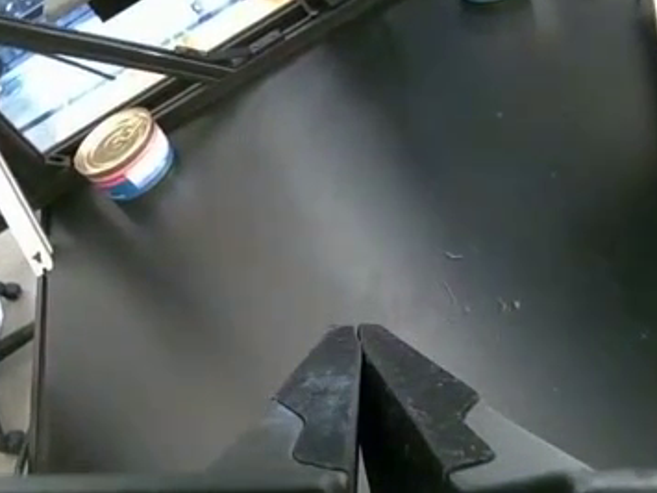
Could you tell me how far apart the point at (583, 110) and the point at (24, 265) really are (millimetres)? around 2019 mm
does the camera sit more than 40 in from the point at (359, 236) no
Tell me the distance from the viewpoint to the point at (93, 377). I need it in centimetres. around 44.7 cm
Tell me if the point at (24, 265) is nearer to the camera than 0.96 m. no
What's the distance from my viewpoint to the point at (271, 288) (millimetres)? around 428 mm
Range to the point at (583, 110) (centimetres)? around 41.5 cm
